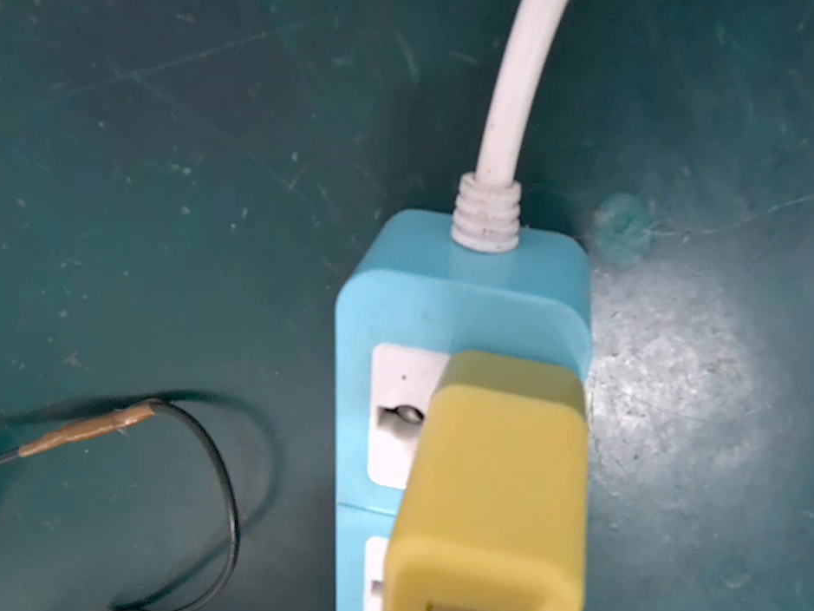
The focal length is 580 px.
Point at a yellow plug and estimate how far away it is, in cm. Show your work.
Location: (484, 561)
Edge pixels: (394, 527), (584, 571)
Size in the image = √((584 − 394)² + (571 − 527)²) = 195 px
True size ≈ 2.6 cm
Depth = focal length × true size ÷ size in the image = 580 × 2.6 ÷ 195 = 7.7 cm
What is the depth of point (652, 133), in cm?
11.9
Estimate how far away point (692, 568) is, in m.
0.169
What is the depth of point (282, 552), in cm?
19.3
